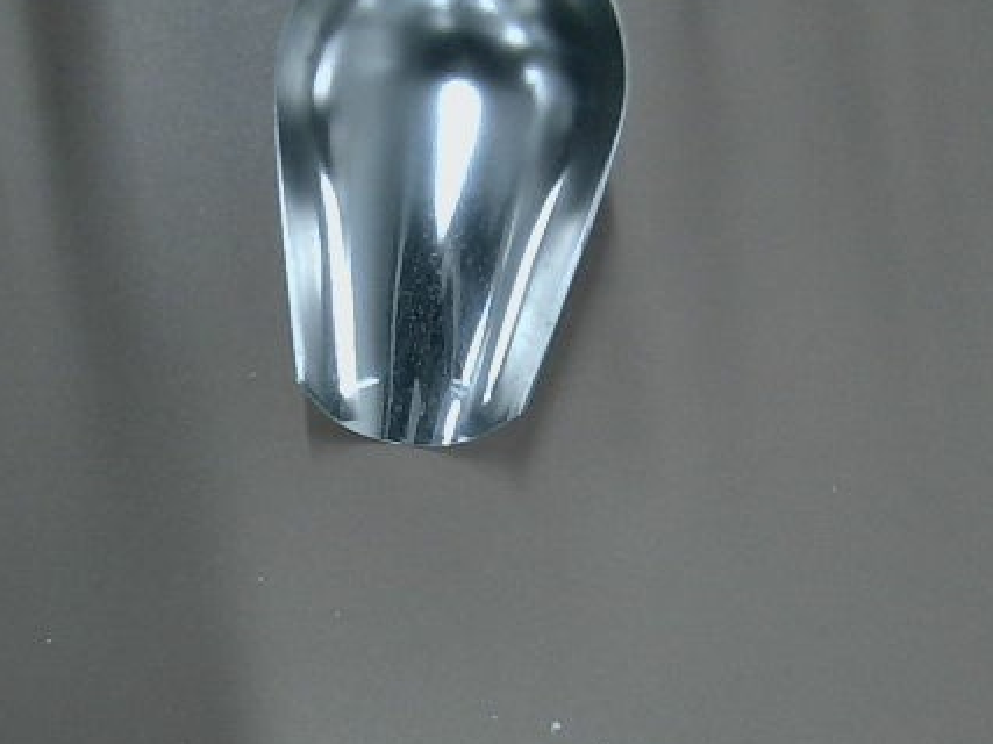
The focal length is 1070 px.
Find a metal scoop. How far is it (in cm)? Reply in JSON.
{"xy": [449, 103], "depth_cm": 30.4}
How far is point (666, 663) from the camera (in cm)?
32.8
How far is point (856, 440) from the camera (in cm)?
32.5
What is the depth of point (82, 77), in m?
0.333
